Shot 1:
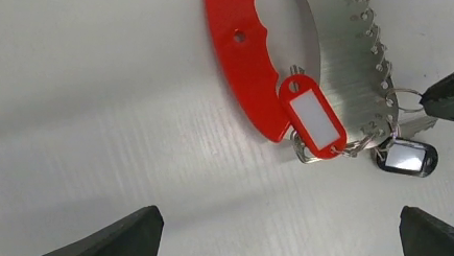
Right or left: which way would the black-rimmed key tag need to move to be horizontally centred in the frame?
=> Left.
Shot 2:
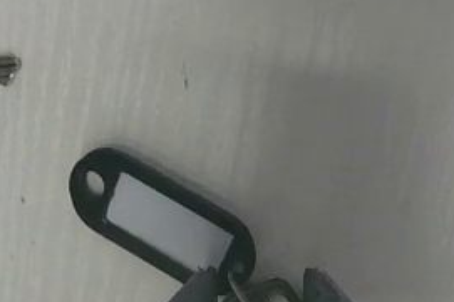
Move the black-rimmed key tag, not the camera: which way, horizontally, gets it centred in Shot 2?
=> Right.
